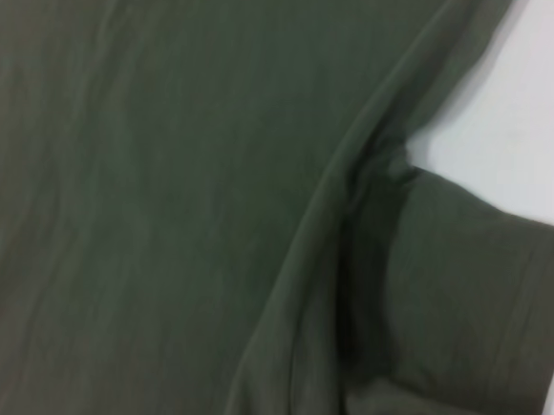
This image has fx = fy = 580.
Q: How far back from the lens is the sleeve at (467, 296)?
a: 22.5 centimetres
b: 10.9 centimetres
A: a: 22.5 centimetres
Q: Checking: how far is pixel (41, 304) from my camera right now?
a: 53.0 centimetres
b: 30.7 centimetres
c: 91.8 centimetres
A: b: 30.7 centimetres
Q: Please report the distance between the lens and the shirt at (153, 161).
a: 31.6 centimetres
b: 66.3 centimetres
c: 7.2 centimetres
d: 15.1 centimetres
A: a: 31.6 centimetres
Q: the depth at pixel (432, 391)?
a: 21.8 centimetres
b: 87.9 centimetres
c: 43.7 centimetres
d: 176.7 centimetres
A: a: 21.8 centimetres
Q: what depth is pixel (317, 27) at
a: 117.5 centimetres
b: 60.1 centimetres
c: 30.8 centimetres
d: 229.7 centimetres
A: c: 30.8 centimetres
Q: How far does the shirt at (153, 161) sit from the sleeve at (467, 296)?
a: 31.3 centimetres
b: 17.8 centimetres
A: b: 17.8 centimetres
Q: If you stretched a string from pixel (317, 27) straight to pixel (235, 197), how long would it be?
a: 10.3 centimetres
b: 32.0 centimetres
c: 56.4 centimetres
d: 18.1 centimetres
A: a: 10.3 centimetres
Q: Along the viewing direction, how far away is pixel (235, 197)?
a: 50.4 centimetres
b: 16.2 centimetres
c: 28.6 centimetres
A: c: 28.6 centimetres
